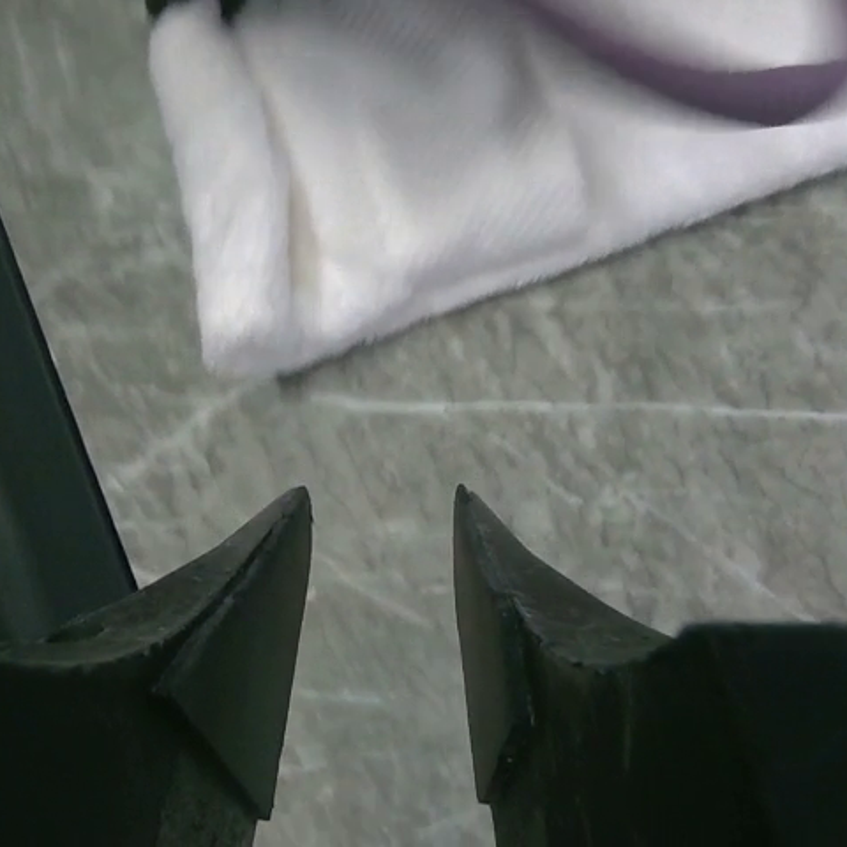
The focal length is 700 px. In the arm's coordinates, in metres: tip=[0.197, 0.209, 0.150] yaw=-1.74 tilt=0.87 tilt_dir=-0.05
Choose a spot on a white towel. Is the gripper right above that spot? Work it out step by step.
White towel: pixel (392, 163)
Spot straight below the gripper: (442, 459)
Gap right in the picture ≈ -0.016 m
Gap up in the picture ≈ 0.111 m
Picture right, in the arm's axes = (cos(yaw), sin(yaw)) = (cos(-1.74), sin(-1.74)) = (-0.168, -0.986)
Picture up, in the arm's axes = (-sin(yaw), cos(yaw)) = (0.986, -0.168)
Move = gap right × picture right + gap up × picture up = -0.016 × (-0.168, -0.986) + 0.111 × (0.986, -0.168) = (0.112, -0.003) m
Target = tip + move = (0.197, 0.209) + (0.112, -0.003) = (0.309, 0.206) m
Length of the move = √(0.112² + (-0.003)²) = 0.112 m
Lined up (within 0.02 m)? 0.112 ≥ 0.02, so no
